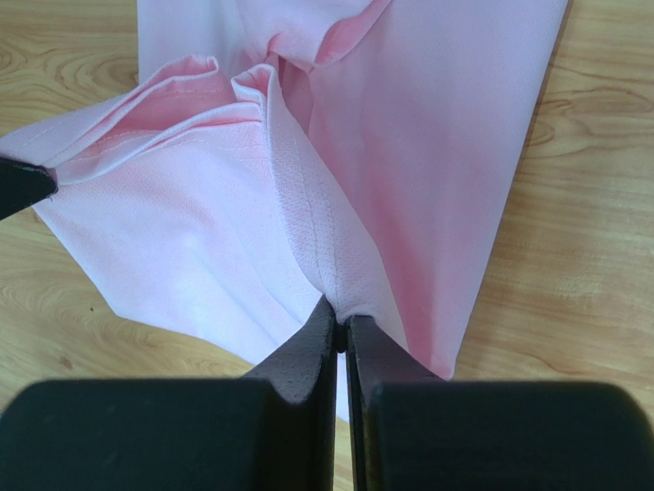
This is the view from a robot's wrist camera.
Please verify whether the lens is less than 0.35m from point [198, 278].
yes

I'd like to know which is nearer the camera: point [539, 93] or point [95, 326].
point [539, 93]

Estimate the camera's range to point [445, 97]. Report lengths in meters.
0.200m

